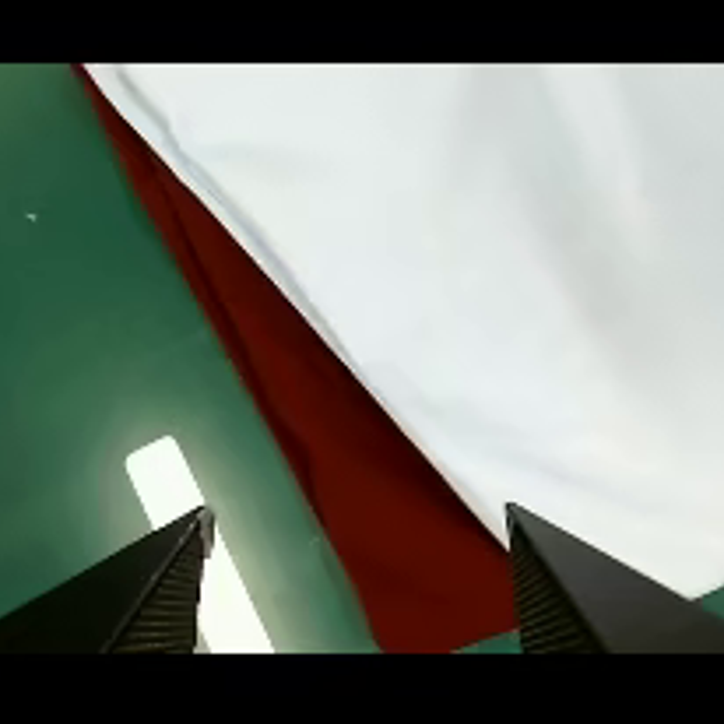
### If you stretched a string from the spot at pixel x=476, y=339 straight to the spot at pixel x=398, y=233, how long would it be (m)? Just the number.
0.062

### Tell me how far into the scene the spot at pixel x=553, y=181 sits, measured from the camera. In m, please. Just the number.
0.391

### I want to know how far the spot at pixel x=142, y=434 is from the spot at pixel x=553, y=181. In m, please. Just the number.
0.236

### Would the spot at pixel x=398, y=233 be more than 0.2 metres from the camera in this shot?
Yes

